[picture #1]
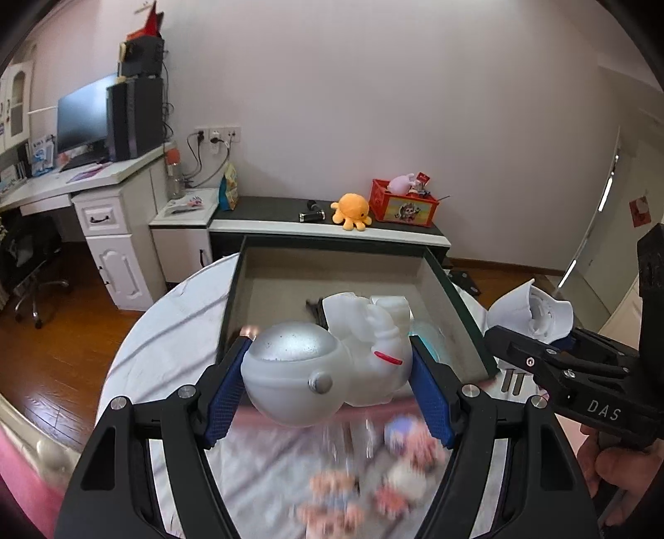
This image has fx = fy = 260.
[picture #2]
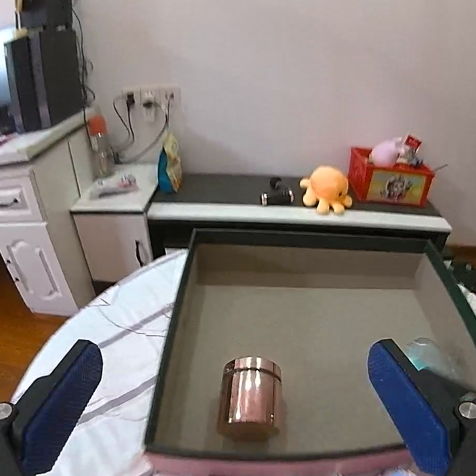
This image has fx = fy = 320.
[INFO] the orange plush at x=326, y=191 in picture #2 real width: 17.2 centimeters
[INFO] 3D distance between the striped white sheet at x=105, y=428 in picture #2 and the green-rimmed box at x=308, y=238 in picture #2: 27.8 centimeters
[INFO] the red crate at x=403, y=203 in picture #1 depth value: 122.9 centimeters
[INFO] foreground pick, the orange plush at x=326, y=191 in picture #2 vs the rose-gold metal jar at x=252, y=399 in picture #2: The rose-gold metal jar
